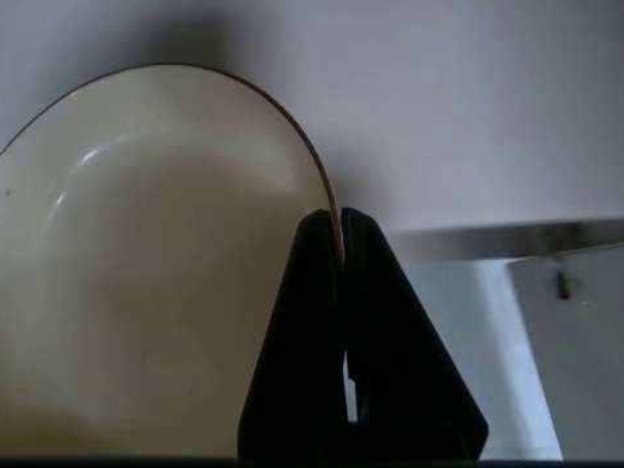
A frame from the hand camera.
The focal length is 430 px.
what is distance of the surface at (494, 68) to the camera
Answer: 19.9cm
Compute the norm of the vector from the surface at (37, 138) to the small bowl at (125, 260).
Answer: 5.9cm
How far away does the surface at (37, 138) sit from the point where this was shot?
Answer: 16.4cm
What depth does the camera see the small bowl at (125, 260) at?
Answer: 16.6cm
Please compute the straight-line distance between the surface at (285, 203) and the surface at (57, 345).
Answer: 10.2cm
